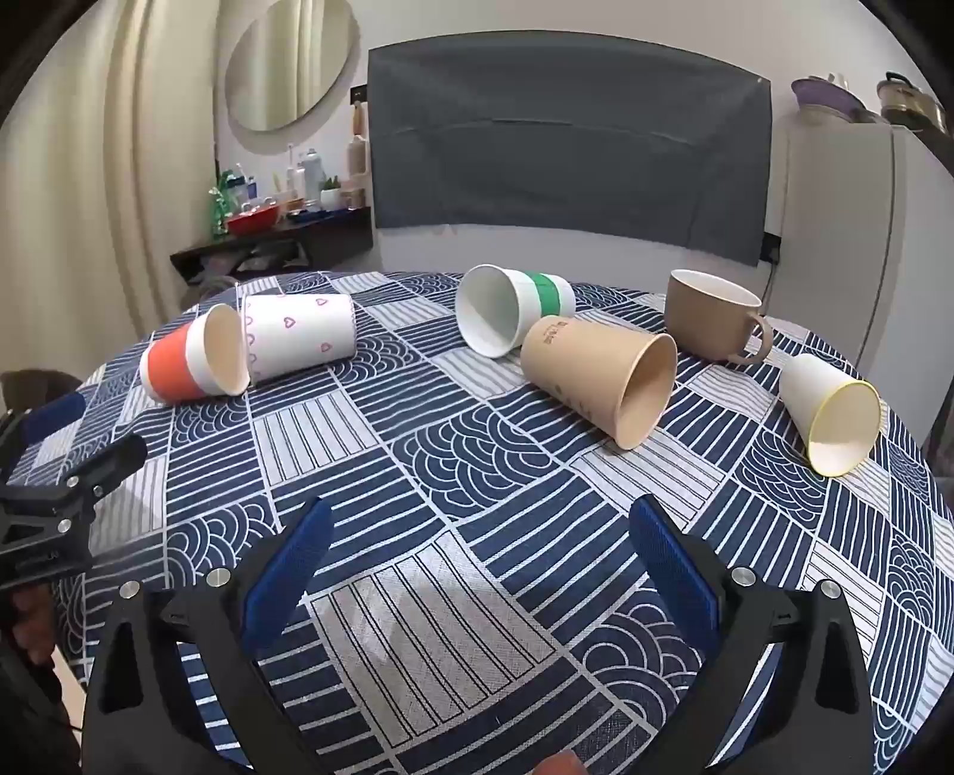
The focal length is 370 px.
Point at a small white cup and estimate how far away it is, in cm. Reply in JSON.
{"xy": [498, 302], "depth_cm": 32.3}
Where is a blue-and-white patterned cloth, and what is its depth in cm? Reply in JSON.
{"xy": [482, 620], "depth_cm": 12.4}
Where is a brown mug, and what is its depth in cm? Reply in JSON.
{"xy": [714, 316], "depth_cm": 26.8}
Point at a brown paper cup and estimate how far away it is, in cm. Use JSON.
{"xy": [614, 375], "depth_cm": 17.9}
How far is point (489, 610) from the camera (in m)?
0.128
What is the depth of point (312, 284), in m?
0.492
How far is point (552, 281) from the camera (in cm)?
30.3
